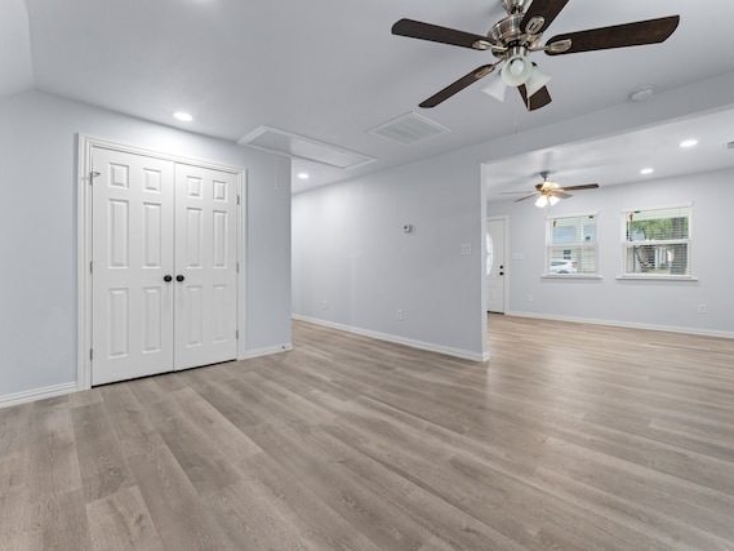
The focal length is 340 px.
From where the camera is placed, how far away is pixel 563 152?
4.24m

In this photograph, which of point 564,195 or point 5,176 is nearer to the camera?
point 5,176

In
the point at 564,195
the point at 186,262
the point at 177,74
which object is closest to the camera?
the point at 177,74

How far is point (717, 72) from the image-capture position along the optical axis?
98.6 inches

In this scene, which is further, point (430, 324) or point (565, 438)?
point (430, 324)

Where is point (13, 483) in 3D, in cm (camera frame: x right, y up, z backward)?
(-183, -108, -183)

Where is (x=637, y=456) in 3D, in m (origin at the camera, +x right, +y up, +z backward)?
(1.62, -1.08, -1.98)

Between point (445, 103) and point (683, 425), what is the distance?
3.12 meters

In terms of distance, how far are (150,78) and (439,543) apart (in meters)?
3.56

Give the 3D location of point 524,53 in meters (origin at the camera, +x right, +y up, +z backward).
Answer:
(0.86, 1.20, -1.81)

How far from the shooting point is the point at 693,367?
3.66 metres

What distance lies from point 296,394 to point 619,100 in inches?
152

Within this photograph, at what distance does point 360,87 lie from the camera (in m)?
2.81

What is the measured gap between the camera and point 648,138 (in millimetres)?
3821

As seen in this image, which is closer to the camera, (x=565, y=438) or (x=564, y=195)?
(x=565, y=438)

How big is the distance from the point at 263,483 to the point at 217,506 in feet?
0.78

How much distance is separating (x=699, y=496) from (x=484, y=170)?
3421mm

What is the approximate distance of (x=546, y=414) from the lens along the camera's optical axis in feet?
8.32

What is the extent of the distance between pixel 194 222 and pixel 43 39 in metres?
1.78

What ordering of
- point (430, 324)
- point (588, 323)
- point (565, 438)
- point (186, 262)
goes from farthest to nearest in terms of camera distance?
point (588, 323)
point (430, 324)
point (186, 262)
point (565, 438)

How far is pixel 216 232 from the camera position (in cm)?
391

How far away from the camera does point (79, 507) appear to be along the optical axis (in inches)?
64.4

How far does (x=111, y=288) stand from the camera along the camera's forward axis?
10.8 feet
